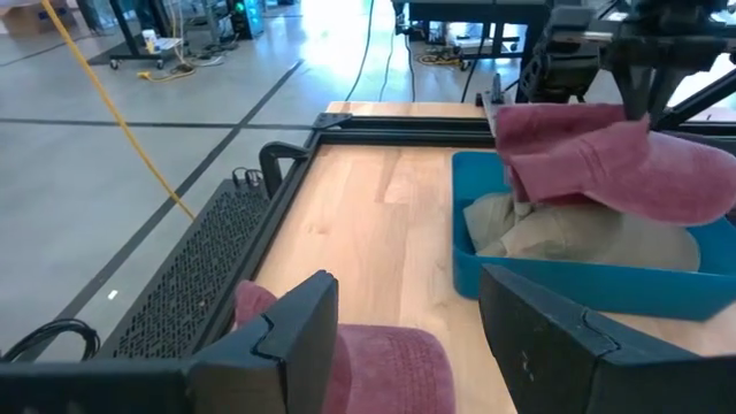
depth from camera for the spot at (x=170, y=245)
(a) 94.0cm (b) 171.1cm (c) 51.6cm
(b)
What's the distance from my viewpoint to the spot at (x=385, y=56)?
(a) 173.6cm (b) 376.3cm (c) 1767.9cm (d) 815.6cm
(b)
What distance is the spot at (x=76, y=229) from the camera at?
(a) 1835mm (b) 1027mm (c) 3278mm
(a)
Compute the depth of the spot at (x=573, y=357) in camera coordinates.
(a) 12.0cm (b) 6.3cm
(b)
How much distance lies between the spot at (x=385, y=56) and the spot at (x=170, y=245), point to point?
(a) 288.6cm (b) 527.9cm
(a)
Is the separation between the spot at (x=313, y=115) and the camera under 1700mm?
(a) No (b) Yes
(a)
